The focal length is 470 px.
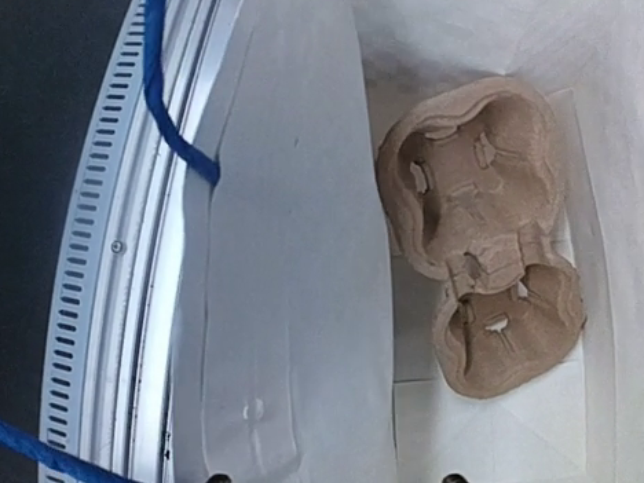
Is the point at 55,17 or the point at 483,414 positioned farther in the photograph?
the point at 55,17

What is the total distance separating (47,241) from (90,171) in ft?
0.227

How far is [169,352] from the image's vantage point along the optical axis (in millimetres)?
341

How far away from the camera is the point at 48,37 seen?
0.375 metres

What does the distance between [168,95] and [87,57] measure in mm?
99

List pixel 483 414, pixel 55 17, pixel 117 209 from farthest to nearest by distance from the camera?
pixel 55 17
pixel 117 209
pixel 483 414

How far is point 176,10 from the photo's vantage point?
0.385 m

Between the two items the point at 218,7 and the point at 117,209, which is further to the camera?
the point at 218,7

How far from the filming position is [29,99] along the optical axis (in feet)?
1.195

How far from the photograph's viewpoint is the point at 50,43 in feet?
1.228

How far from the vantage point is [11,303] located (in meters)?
0.335

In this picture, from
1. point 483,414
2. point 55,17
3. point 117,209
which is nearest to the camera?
point 483,414

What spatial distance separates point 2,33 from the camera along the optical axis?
375 mm

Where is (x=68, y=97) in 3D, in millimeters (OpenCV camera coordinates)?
(-229, -131, 366)

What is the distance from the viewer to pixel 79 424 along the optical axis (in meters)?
0.324

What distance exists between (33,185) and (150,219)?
4.72 inches

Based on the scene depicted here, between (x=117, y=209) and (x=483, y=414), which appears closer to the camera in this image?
(x=483, y=414)

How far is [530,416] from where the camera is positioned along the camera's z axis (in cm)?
31.9

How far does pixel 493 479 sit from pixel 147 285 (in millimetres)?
310

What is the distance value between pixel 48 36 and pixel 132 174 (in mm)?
187

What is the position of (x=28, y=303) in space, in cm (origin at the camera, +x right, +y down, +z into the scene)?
(-24.7, 5.1, 33.7)

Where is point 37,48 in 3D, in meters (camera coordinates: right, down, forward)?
(-0.278, -0.190, 0.373)

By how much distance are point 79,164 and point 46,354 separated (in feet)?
0.529
